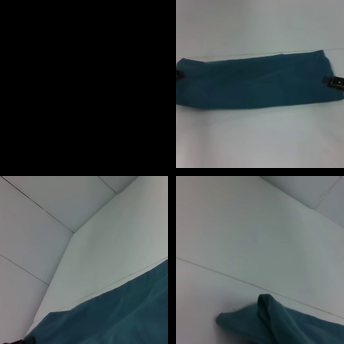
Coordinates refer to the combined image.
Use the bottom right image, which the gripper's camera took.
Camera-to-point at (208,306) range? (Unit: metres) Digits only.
0.277

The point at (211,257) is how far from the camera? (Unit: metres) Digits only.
0.344

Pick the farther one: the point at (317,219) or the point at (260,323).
point at (317,219)

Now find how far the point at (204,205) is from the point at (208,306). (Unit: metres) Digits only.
0.240

